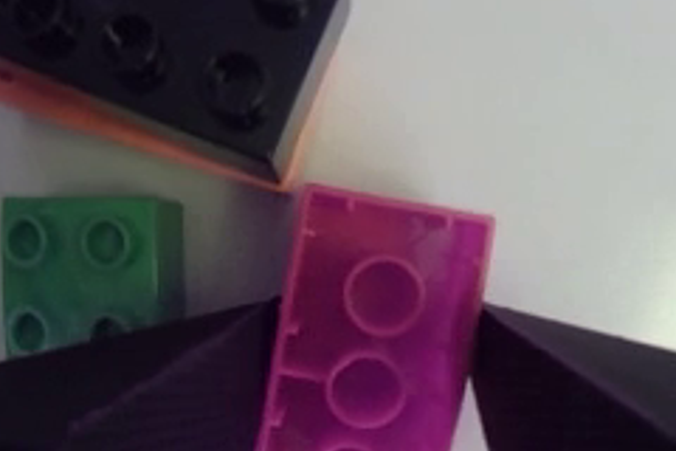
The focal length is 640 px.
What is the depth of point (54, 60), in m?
0.083
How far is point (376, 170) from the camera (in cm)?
12.5
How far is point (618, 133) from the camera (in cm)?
12.8
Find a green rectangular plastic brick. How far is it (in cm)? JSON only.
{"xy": [91, 249], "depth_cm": 10.1}
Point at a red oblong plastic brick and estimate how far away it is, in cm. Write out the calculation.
Pixel: (361, 390)
Edges: (272, 361), (463, 397)
Size in the image = √((463 - 272)² + (397 - 361)²) = 194 px
True size ≈ 4.0 cm
Distance = focal length × true size / size in the image = 640 × 4.0 / 194 = 13.2 cm
